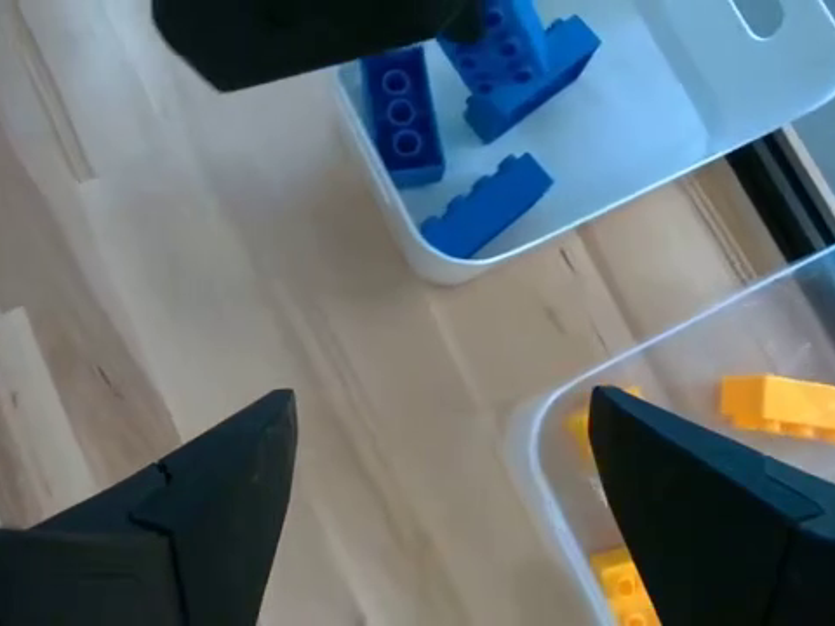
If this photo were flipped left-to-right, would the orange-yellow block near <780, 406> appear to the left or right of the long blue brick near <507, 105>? Left
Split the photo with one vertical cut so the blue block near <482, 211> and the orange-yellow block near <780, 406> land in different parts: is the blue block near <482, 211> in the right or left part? Left
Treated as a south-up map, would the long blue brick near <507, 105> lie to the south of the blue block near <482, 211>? Yes
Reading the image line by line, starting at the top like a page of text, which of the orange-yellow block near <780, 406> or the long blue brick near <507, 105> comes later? The orange-yellow block
